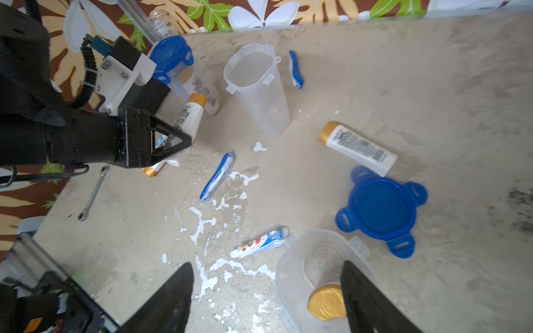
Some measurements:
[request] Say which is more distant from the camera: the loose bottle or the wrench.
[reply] the wrench
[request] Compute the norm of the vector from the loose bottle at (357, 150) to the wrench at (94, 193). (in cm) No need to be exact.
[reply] about 63 cm
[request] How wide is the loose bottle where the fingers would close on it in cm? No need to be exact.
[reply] about 4 cm
